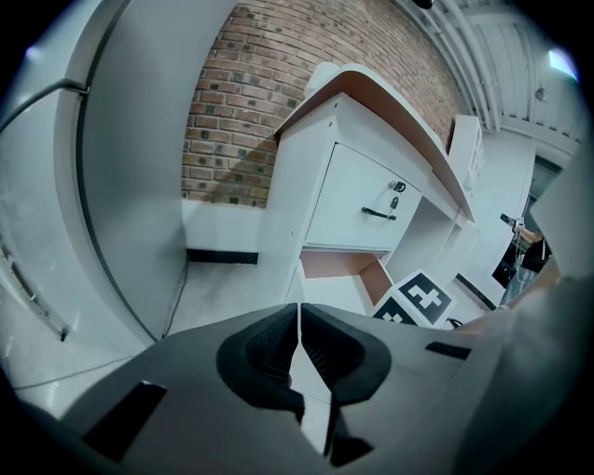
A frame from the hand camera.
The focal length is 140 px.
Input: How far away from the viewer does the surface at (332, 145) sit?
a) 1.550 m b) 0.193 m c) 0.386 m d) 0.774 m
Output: b) 0.193 m
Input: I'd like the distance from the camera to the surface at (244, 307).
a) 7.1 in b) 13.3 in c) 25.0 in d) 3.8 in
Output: c) 25.0 in
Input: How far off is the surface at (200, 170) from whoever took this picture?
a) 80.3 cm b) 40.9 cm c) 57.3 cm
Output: c) 57.3 cm
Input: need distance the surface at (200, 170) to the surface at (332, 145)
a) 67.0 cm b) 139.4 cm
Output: a) 67.0 cm
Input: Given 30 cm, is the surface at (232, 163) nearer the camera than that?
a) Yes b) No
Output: b) No
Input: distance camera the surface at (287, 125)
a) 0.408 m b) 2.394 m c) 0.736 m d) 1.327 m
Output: a) 0.408 m
